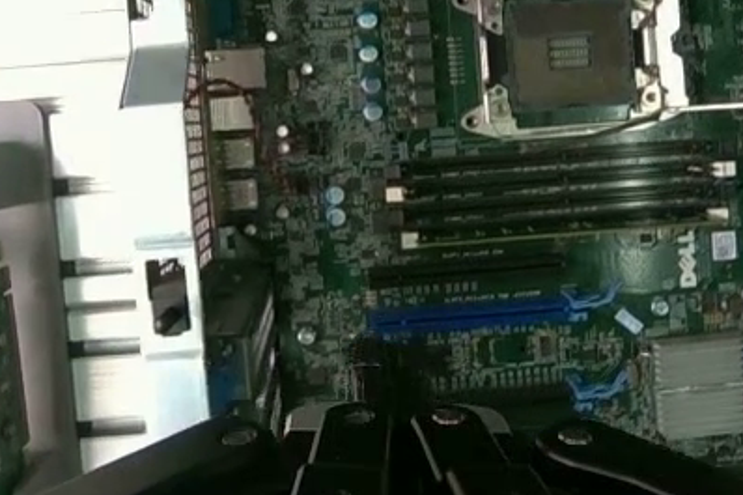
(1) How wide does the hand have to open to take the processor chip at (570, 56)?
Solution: 5.7cm
